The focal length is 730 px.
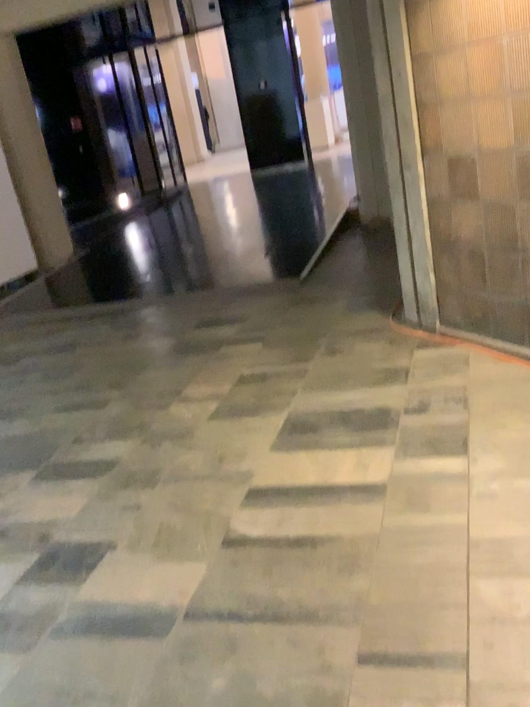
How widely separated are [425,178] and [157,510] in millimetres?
2398

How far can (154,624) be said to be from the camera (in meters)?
2.36

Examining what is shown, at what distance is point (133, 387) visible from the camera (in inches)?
182

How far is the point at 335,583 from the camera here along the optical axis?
2.38m

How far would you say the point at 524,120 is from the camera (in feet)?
11.0

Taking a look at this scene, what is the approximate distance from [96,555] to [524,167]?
2.56 meters

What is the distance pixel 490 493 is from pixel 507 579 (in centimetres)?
51

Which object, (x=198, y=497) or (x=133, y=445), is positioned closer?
(x=198, y=497)

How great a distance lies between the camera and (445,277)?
4.27 meters

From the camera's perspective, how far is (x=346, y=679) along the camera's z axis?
198 cm

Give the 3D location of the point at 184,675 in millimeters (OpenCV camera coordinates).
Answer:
(-232, 938, 2108)

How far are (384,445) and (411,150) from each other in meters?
1.81

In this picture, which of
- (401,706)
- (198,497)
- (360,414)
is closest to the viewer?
(401,706)

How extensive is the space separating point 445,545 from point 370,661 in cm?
59

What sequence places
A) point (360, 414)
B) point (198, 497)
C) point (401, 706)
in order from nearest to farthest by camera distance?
point (401, 706)
point (198, 497)
point (360, 414)

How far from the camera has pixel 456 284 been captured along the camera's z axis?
13.8 feet

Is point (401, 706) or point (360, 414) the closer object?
point (401, 706)

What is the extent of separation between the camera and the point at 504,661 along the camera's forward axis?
193 centimetres

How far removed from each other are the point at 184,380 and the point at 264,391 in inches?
25.8

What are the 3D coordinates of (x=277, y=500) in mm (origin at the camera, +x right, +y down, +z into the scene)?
(52, 598, 2957)

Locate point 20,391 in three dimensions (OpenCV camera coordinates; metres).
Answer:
(-1.65, 0.25, 4.92)

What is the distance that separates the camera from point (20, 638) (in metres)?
2.42
